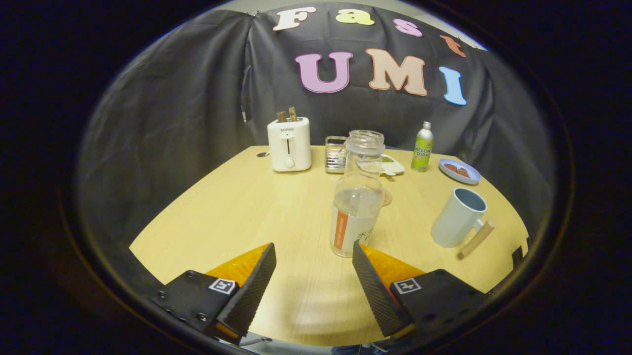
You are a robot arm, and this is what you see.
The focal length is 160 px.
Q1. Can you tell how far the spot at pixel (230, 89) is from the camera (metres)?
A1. I'd estimate 0.632 m.

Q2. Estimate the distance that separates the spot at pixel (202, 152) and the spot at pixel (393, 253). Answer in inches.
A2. Best guess: 32.1 in.

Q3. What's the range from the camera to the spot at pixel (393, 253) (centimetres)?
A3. Roughly 22.5 cm.

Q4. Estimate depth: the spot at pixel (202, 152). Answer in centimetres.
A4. 59.3 cm from the camera.

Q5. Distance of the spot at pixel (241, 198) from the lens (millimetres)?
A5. It's roughly 375 mm from the lens.

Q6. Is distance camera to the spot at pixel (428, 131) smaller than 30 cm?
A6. No

